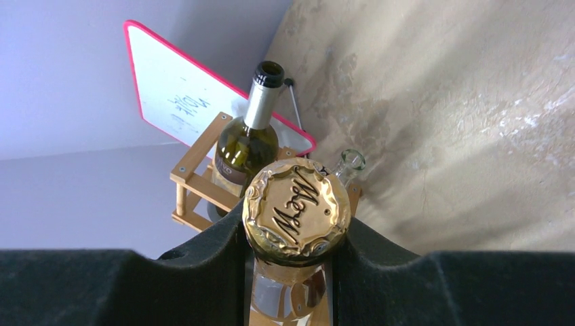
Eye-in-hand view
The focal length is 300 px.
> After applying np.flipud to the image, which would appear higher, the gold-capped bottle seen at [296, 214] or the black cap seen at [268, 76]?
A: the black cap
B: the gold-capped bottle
B
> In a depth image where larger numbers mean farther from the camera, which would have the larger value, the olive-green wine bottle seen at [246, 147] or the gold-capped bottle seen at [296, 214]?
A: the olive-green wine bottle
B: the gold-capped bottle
A
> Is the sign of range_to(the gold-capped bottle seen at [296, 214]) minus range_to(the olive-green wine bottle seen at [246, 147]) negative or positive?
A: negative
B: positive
A
